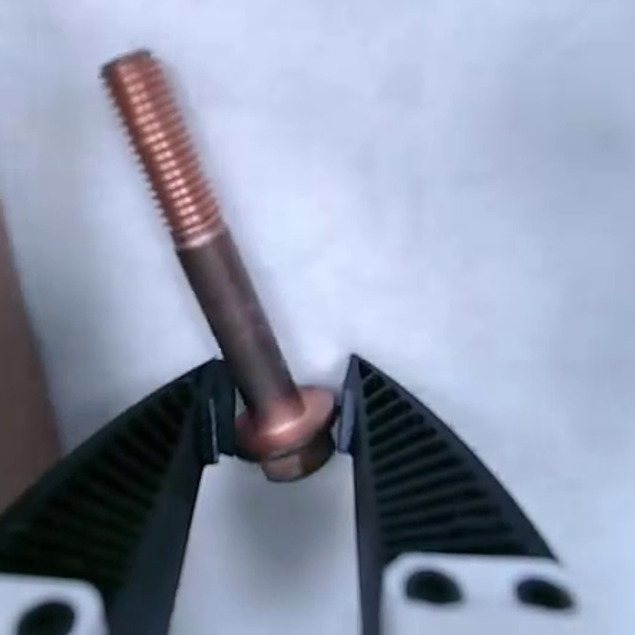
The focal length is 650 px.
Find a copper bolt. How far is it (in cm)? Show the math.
Position in the image: (215, 270)
Opposite edges: (146, 51), (306, 475)
Span in pixels = √((306 − 146)² + (475 − 51)²) = 453 px
True span ≈ 8.2 cm
Depth = focal length × true span / span in pixels = 650 × 8.2 / 453 = 11.8 cm
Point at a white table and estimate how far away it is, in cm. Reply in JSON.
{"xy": [496, 164], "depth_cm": 11.7}
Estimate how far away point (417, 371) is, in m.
0.134
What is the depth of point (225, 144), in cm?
11.8
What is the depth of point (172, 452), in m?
0.105
